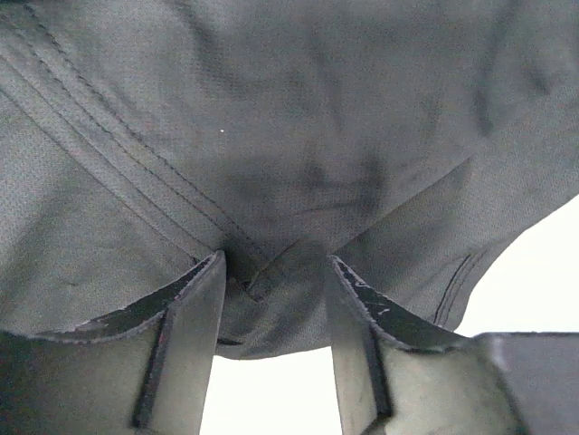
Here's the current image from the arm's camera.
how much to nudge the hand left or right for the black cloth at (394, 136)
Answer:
My estimate is 5cm to the right.
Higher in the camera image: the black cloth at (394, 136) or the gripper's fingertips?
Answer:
The black cloth at (394, 136) is higher in the camera image.
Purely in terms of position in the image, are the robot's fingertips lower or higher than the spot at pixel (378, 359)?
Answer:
The robot's fingertips are higher in the image.
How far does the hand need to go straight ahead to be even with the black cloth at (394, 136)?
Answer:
4cm forward.
